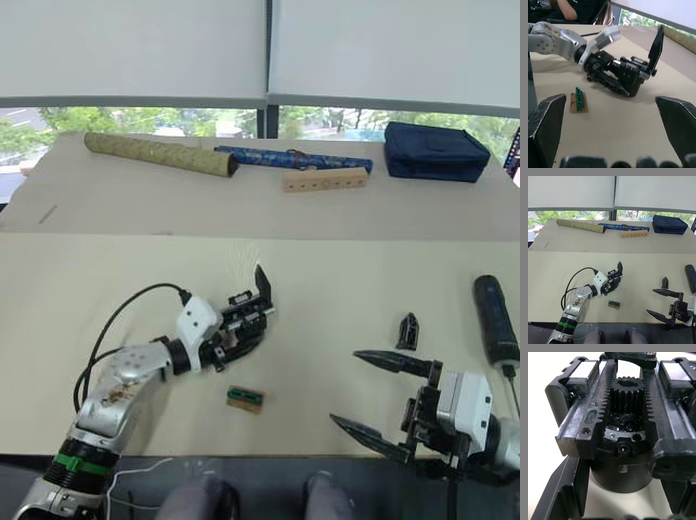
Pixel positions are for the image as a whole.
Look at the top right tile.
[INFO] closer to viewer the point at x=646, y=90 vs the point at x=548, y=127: point at x=548, y=127
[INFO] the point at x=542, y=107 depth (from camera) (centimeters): 6.9
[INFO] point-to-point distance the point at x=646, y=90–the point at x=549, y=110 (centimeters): 26.1
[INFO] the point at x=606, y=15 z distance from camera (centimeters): 137.7
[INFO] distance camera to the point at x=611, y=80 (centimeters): 27.0
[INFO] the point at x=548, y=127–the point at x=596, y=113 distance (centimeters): 16.8
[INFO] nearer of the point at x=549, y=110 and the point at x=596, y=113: point at x=549, y=110
